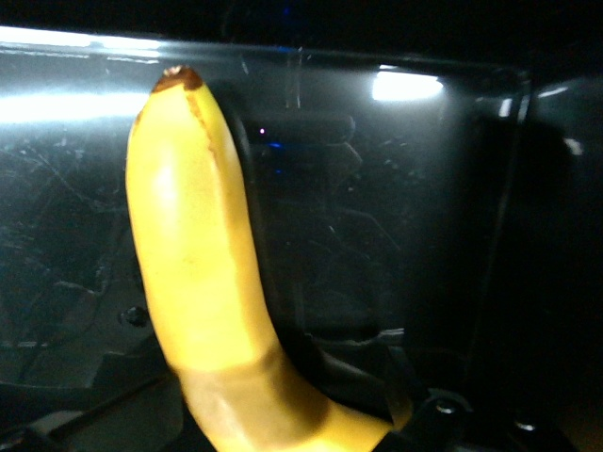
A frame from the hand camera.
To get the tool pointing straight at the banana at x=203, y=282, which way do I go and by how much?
Roughly 2.1 centimeters to the left and 5.0 centimeters up.
